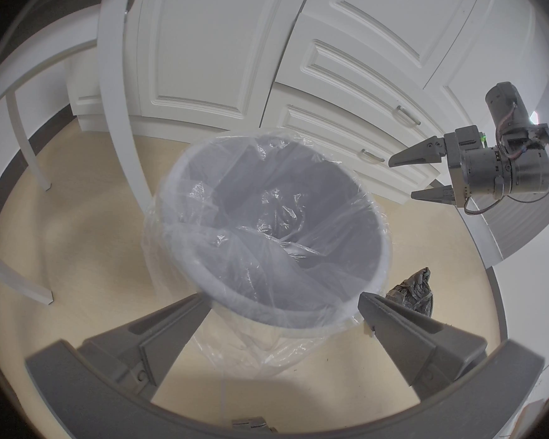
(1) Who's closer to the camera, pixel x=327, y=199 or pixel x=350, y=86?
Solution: Pixel x=327, y=199
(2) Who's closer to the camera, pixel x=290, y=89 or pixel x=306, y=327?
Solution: Pixel x=306, y=327
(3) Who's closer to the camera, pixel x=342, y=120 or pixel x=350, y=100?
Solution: Pixel x=350, y=100
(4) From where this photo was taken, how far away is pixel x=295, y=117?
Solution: About 16.4 in
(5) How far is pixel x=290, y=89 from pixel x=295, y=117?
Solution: About 3.3 in
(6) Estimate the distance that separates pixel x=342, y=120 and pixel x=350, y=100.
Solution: About 2.7 in
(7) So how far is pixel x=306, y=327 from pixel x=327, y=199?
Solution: About 7.1 in
